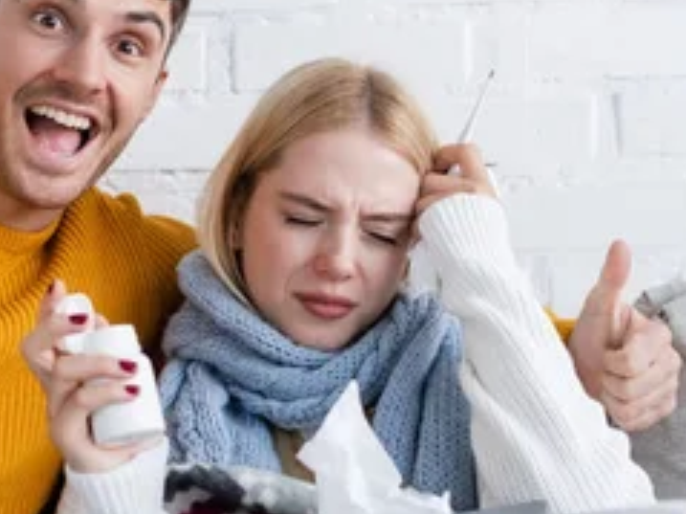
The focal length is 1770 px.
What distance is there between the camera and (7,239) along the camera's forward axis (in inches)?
63.5

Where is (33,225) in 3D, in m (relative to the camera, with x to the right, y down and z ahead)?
(-0.29, -0.03, 1.64)

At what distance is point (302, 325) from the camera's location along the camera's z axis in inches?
64.0

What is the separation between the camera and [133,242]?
1739 mm

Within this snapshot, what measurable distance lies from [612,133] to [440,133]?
19 cm

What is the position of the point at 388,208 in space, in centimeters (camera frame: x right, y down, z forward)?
(4, -4, 163)

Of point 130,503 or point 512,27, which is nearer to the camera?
point 130,503

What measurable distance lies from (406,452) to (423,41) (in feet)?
1.80

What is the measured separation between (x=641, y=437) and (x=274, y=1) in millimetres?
640

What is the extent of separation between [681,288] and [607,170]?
27 centimetres

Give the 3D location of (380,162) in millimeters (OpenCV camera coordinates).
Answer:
(34, -87, 1637)

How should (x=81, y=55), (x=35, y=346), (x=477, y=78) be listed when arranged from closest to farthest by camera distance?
(x=35, y=346) < (x=81, y=55) < (x=477, y=78)

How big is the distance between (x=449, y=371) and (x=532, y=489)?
0.58 feet

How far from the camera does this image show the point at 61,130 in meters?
1.60

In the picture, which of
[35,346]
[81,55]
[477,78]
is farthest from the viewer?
[477,78]

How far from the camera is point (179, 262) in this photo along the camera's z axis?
1737 mm

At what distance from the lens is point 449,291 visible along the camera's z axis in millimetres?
1613

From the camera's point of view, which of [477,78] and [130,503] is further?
[477,78]

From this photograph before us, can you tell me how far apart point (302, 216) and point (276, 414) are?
0.60ft

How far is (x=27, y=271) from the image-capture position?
1636mm

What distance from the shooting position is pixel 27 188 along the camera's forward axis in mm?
1567

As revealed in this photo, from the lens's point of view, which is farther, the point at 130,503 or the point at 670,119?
the point at 670,119

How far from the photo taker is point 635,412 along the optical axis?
5.28ft
